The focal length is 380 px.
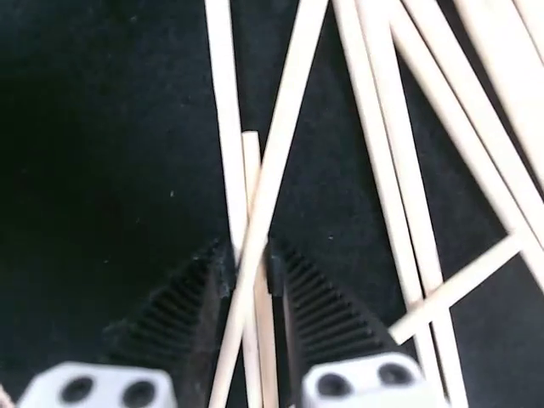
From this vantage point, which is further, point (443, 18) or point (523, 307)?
point (523, 307)

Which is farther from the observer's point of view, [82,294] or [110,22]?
[82,294]

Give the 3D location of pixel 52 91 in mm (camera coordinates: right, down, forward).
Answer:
(-56, -28, 101)

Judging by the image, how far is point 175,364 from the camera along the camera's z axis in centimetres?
8.3

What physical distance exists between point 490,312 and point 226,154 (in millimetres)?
98

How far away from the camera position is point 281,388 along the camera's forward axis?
0.462 ft

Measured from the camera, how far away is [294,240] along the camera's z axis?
0.116m

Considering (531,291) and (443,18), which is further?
(531,291)

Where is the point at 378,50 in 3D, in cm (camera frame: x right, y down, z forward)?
(2.7, -3.6, 9.4)

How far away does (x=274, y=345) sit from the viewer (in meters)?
0.133

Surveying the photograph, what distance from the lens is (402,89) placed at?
9.8 centimetres

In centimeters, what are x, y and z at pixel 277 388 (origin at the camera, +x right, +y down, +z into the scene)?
(0.4, 6.9, 14.0)

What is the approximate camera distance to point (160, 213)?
11.0cm

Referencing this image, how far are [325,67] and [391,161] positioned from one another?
31 mm

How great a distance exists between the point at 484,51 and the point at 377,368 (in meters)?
0.078

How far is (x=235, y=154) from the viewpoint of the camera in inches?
4.15

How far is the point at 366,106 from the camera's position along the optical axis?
0.329ft

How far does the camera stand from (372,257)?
0.384ft

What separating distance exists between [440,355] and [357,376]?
0.072 meters

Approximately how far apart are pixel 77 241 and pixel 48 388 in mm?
53

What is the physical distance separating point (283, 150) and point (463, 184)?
0.170 ft
